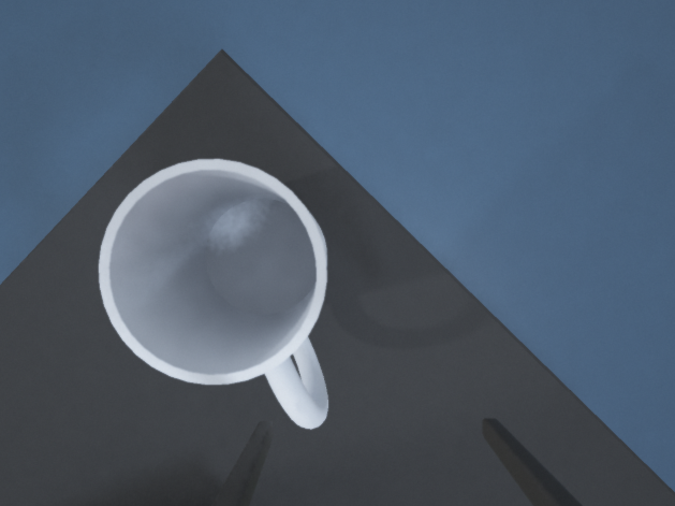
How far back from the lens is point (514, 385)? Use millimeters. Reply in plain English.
The distance between the lens and point (514, 385) is 208 millimeters.
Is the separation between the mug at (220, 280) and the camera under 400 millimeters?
Yes
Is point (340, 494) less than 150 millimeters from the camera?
No
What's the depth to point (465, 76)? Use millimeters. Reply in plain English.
Looking through the camera, point (465, 76) is about 1004 millimeters away.
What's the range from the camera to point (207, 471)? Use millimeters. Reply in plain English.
The estimated depth of point (207, 471) from the camera is 205 millimeters.
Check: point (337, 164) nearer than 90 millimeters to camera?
No
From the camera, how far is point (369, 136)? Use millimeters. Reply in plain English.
Along the camera's viewing axis, point (369, 136) is 1005 millimeters out.
